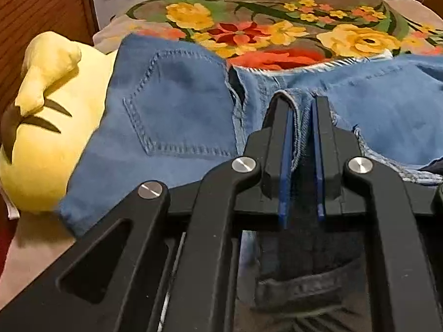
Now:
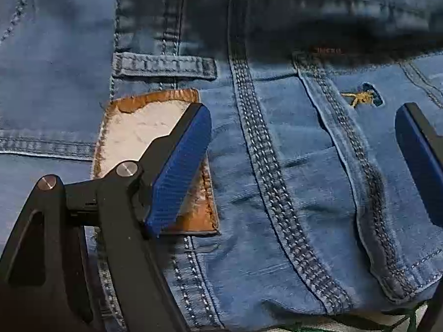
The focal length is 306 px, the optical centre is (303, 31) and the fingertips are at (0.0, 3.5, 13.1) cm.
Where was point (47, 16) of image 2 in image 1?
[170, 80]
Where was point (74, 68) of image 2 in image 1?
[198, 112]
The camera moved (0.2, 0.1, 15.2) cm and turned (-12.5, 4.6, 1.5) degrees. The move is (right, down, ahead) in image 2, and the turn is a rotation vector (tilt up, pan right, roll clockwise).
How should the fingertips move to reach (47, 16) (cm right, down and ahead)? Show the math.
In image 1: (170, 80)
Lens distortion: too large to triangulate
Estimated depth ~ 14.8 cm
Right of the camera ~ -16.9 cm
Down from the camera ~ -1.0 cm
From the fingertips = (right, down, depth) - fingertips = (-16.9, -1.0, 14.8) - (0.0, 3.5, 13.1) = (-16.9, -4.5, 1.7) cm
Is that point where the fingertips would close? no
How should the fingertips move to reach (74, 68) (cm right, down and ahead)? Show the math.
In image 1: (198, 112)
Lens distortion: too large to triangulate
Estimated depth ~ 13.6 cm
Right of the camera ~ -12.9 cm
Down from the camera ~ 2.1 cm
From the fingertips = (right, down, depth) - fingertips = (-12.9, 2.1, 13.6) - (0.0, 3.5, 13.1) = (-12.9, -1.4, 0.5) cm
Is that point where the fingertips would close? no
